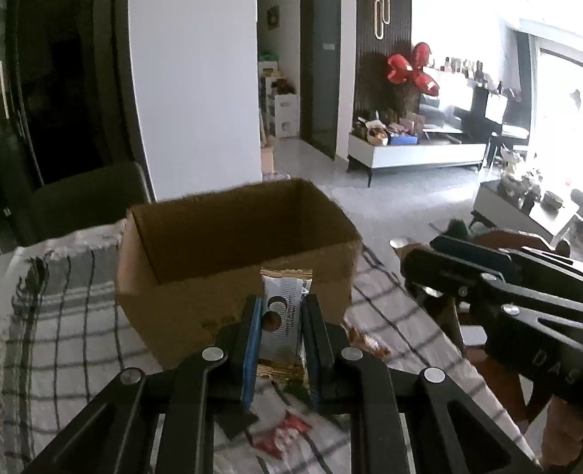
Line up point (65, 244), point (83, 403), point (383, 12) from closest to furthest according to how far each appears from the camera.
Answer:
point (83, 403) < point (65, 244) < point (383, 12)

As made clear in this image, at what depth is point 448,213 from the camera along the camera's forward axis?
2.05 metres

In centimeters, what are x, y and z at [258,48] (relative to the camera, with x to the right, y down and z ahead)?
(-50.8, -304.7, 364.1)

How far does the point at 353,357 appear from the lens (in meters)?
0.08

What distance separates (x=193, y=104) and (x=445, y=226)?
1913 millimetres

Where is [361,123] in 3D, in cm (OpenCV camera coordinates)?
(63.1, -99.9, 222.2)

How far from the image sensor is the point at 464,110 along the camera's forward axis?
267.1 cm

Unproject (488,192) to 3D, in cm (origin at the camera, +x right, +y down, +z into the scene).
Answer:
(137.3, -30.1, 151.7)

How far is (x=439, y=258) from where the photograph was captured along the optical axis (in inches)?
4.81

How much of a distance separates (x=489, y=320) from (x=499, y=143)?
3875 millimetres

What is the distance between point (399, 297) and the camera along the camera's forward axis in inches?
14.92

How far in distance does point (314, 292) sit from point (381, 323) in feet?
0.48

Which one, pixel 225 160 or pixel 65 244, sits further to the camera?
pixel 225 160

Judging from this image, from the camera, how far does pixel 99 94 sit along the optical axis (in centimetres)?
101.9

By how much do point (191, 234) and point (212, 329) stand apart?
0.14m

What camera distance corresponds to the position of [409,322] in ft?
1.12

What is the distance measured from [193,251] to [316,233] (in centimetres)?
16.8

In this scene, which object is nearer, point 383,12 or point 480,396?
point 480,396

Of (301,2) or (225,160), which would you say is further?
(301,2)

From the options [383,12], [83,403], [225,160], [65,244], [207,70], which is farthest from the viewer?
[383,12]

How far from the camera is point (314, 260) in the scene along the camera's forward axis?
0.24 metres

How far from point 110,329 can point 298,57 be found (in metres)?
3.54

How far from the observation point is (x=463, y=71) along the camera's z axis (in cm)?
226.8
